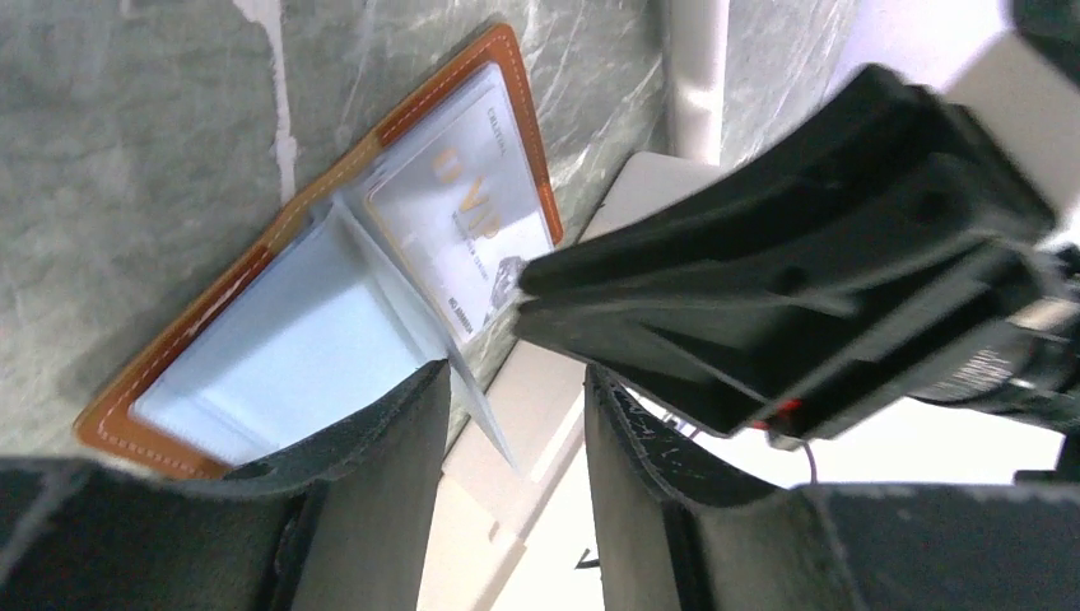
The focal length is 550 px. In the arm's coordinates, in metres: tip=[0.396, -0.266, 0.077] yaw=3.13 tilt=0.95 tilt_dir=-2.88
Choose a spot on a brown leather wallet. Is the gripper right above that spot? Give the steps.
Brown leather wallet: pixel (113, 433)
Spot straight below the gripper: (374, 293)
Error right in the picture ≈ -0.076 m
Error up in the picture ≈ -0.001 m
Picture right, in the arm's axes = (cos(yaw), sin(yaw)) = (cos(3.13), sin(3.13)) = (-1.000, 0.012)
Picture up, in the arm's axes = (-sin(yaw), cos(yaw)) = (-0.012, -1.000)
Move = error right × picture right + error up × picture up = -0.076 × (-1.000, 0.012) + (-0.001) × (-0.012, -1.000) = (0.076, 0.000) m
Target = tip + move = (0.396, -0.266) + (0.076, 0.000) = (0.472, -0.266) m
Distance to move = √(0.076² + 0.000²) = 0.076 m
Lined up (within 0.02 m)? 0.076 ≥ 0.02, so no
